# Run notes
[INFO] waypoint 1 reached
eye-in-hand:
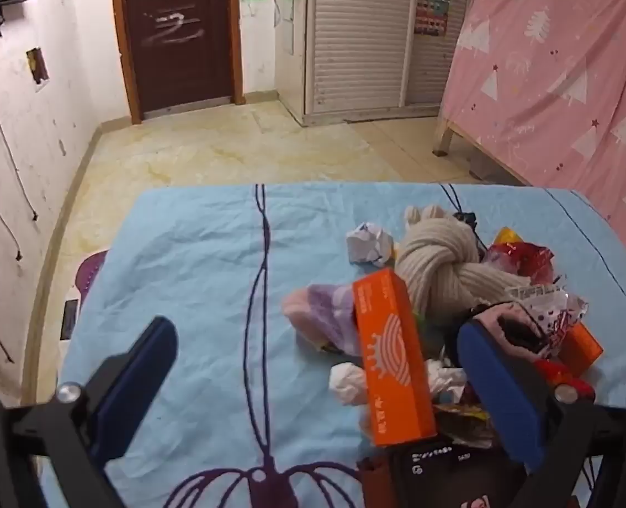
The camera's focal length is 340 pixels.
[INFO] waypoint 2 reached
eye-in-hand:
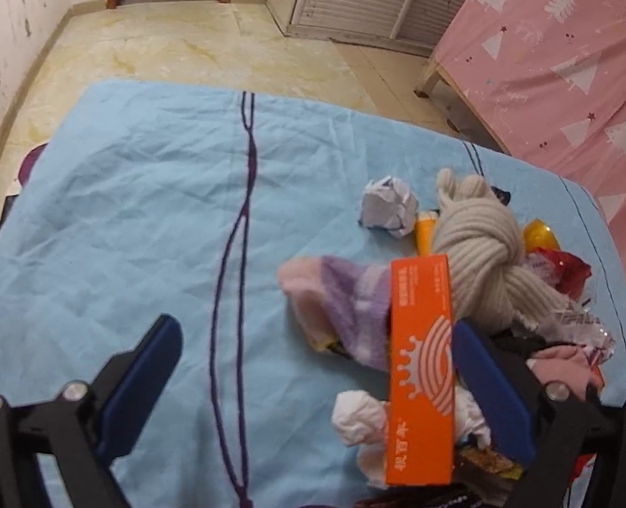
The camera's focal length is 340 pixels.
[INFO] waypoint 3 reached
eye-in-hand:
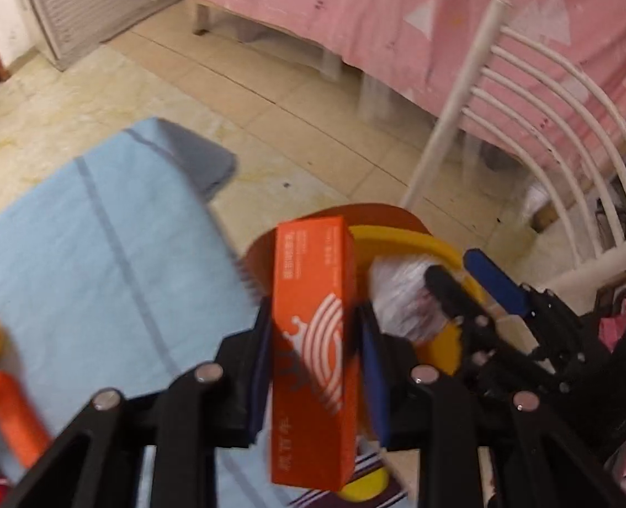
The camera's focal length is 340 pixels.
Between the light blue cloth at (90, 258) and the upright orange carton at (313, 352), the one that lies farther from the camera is the light blue cloth.
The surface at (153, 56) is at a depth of 1.439 m.
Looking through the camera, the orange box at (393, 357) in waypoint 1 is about 0.156 m away.
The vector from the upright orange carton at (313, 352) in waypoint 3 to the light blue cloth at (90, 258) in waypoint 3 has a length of 0.216 m.
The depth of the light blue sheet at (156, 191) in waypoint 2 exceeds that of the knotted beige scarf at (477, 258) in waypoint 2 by 0.032 m.
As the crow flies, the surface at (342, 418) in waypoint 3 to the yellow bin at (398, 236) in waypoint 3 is 0.307 m.
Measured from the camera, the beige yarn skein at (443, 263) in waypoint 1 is 0.212 m away.
